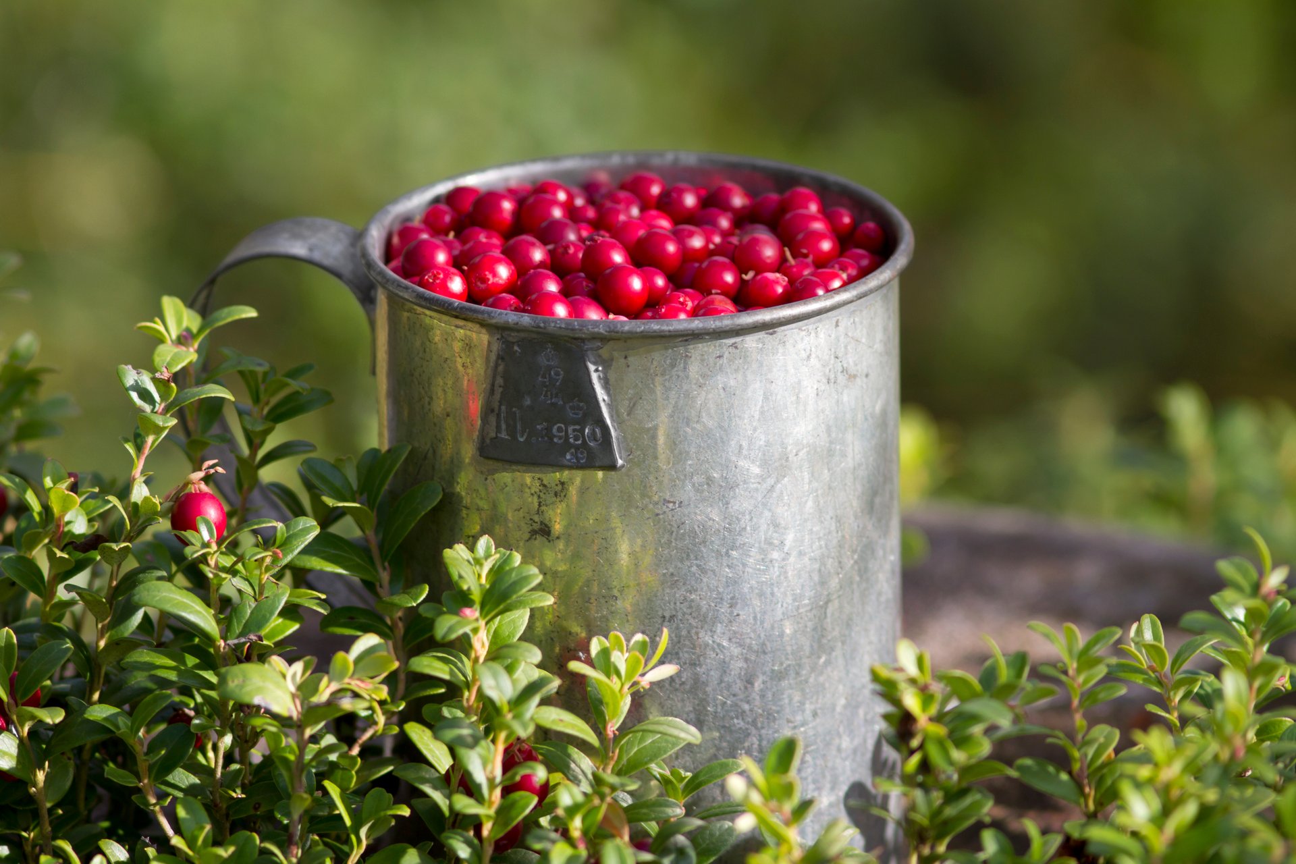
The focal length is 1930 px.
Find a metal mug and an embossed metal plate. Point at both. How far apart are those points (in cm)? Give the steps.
Metal mug: pixel (666, 468), depth: about 28.8 cm
Embossed metal plate: pixel (550, 407), depth: about 28.6 cm
Gap in the image plane: about 2.0 cm
Depth gap = 28.8 - 28.6 = 0.2 cm
Straight-line distance = sqrt(gap in the image plane^2 + depth gap^2) = sqrt(2.0^2 + 0.2^2) = 2.0 cm
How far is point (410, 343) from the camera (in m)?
0.301
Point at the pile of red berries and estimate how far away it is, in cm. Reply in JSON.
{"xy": [632, 249], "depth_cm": 31.5}
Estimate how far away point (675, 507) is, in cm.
28.9
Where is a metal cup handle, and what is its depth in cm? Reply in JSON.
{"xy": [302, 248], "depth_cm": 32.0}
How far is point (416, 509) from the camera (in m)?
0.296
